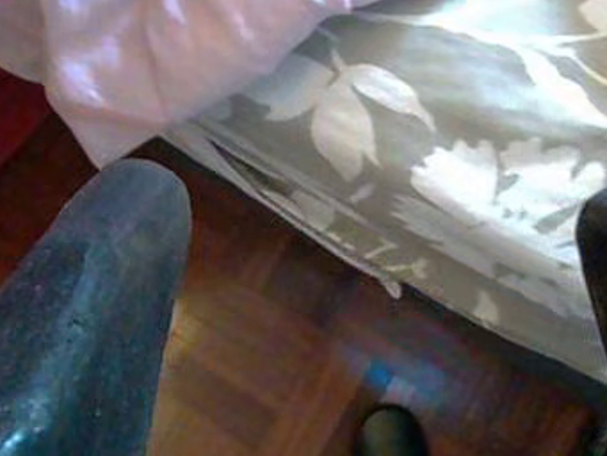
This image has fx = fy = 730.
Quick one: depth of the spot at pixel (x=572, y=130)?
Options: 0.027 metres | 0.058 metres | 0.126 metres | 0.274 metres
0.274 metres
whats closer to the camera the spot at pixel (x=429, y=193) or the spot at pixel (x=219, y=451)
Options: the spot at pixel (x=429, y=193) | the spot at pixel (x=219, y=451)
the spot at pixel (x=429, y=193)
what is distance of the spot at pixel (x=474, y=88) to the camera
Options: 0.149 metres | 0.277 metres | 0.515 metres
0.277 metres
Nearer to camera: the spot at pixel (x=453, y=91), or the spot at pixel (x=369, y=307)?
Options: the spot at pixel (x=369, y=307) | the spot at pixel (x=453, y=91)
the spot at pixel (x=453, y=91)
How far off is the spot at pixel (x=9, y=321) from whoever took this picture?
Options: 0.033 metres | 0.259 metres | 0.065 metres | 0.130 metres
0.065 metres
